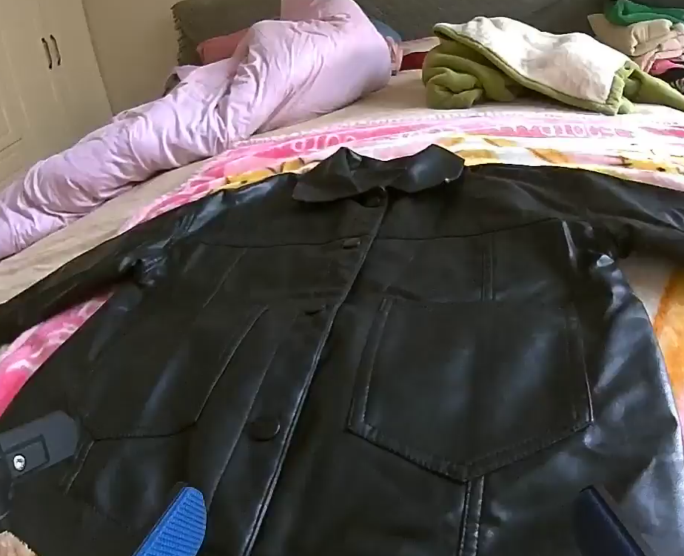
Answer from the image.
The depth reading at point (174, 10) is 2.075 meters.
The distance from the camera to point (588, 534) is 0.083 meters.
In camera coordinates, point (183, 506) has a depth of 0.095 meters.
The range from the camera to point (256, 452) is 0.229 meters.
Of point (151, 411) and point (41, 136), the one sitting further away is point (41, 136).
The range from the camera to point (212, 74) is 1.097 meters.
